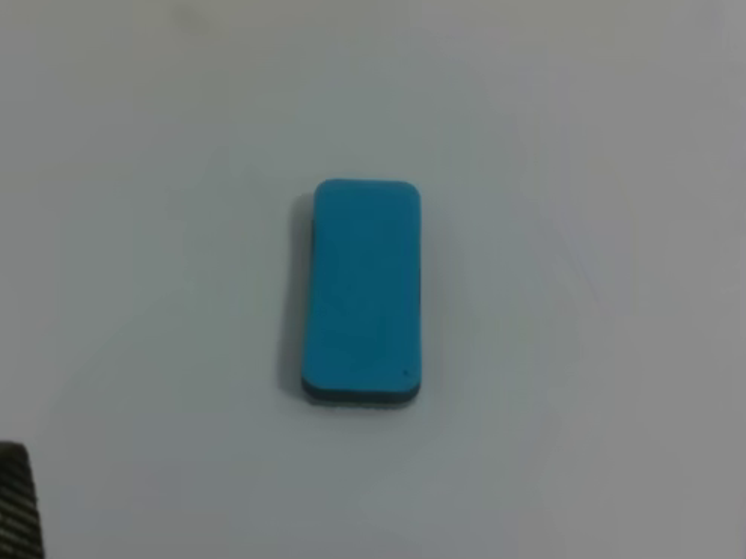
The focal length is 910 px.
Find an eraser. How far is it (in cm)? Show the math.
Pixel: (363, 294)
Edge pixels: (308, 290), (419, 290)
Span in pixels = 419 - 308 = 111 px
Physical span ≈ 4.6 cm
Distance from the camera = focal length · physical span / span in pixels = 910 · 4.6 / 111 = 37.7 cm
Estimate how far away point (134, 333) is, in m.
0.38
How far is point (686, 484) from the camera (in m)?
0.35
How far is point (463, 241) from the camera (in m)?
0.41
